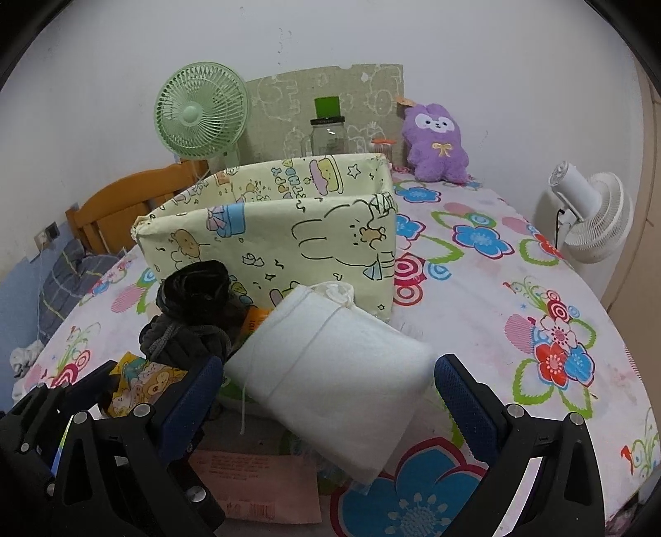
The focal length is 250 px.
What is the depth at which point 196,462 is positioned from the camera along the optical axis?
3.92 inches

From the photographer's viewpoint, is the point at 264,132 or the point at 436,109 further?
the point at 264,132

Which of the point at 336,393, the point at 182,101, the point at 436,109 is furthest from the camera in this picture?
the point at 436,109

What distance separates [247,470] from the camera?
9.8cm

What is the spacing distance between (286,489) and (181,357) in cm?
9.7

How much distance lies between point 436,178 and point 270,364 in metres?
0.492

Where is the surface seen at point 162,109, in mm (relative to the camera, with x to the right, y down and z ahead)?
(-339, -353, 342)

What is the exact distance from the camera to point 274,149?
0.599m

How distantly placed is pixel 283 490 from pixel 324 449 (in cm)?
3.9

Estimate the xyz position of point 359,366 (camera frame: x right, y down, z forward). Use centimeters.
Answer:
(1.3, 3.5, 10.1)

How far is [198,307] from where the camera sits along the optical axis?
0.459 feet

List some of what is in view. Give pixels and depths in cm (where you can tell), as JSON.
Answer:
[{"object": "pink paper", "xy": [256, 488], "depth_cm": 9.1}, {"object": "white fan", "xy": [591, 215]}, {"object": "purple plush", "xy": [436, 141], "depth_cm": 43.0}, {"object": "white folded cloth roll", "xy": [335, 372], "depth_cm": 10.2}, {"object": "tissue pack", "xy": [145, 384], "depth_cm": 10.2}, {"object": "flowered bed", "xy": [537, 289], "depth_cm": 18.5}]

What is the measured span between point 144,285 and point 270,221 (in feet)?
0.828

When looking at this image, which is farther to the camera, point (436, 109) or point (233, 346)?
point (436, 109)

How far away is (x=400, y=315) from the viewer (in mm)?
188

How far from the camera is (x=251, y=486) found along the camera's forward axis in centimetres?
9.1

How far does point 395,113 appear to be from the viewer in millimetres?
508

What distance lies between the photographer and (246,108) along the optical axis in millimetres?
378
